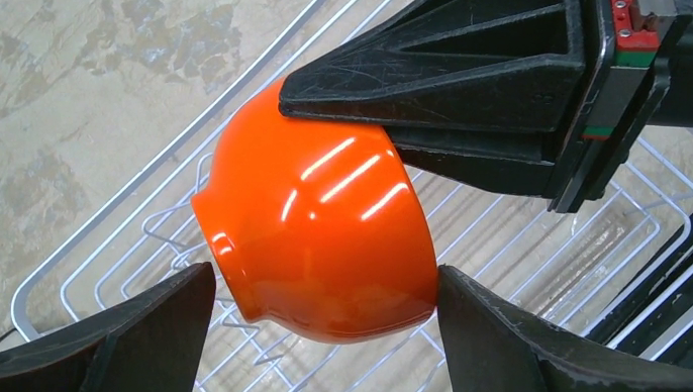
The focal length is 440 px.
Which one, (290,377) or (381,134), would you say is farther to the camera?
(290,377)

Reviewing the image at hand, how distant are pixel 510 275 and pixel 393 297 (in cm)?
27.2

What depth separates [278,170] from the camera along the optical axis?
0.13m

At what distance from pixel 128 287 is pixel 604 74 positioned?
1.388ft

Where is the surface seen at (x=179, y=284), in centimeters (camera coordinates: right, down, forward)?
(-4.6, 2.4, 11.8)

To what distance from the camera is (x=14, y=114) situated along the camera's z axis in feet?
1.45

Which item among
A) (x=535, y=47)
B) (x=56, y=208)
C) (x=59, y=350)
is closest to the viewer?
(x=59, y=350)

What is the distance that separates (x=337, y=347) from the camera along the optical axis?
37.8 cm

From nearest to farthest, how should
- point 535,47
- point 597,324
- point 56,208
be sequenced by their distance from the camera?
point 535,47
point 597,324
point 56,208

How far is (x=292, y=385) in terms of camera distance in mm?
382

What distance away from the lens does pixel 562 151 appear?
0.12 m

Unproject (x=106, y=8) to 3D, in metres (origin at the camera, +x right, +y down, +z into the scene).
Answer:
(-0.245, -0.191, 0.442)

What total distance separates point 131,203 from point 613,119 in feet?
1.35

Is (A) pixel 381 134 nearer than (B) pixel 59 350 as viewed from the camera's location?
No

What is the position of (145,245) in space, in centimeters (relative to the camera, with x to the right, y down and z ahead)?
(-19.1, 4.7, 41.1)

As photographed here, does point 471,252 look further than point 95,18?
No

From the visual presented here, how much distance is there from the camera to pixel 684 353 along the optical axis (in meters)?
0.34

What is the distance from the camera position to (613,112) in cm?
10.9

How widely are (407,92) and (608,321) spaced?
33.3cm

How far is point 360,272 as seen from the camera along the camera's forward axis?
0.12 meters

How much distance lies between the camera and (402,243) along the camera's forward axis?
12.6 centimetres

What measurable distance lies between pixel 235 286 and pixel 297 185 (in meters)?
0.04

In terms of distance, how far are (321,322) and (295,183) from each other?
1.73 inches
